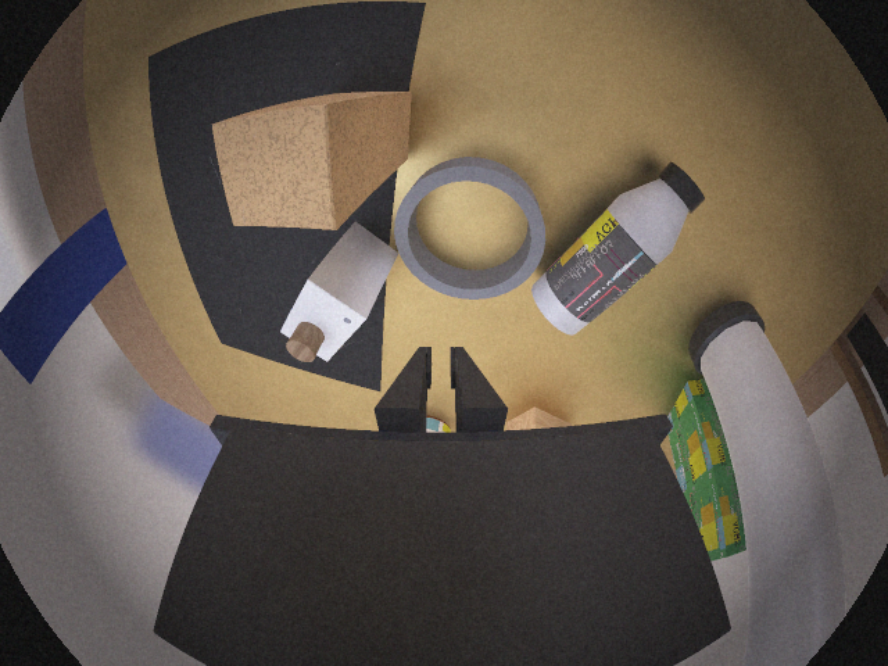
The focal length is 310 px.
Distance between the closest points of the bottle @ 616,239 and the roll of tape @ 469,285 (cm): 0.9
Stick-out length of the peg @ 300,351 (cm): 1.7
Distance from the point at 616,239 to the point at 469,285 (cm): 10.3
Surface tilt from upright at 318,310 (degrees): 90
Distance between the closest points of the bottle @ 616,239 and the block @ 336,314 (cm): 9.8
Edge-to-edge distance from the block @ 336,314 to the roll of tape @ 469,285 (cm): 1.2
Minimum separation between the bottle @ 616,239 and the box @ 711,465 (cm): 19.9
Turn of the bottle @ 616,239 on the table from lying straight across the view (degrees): 61
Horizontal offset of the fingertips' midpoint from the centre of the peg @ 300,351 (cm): 10.4
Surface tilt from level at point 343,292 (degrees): 90
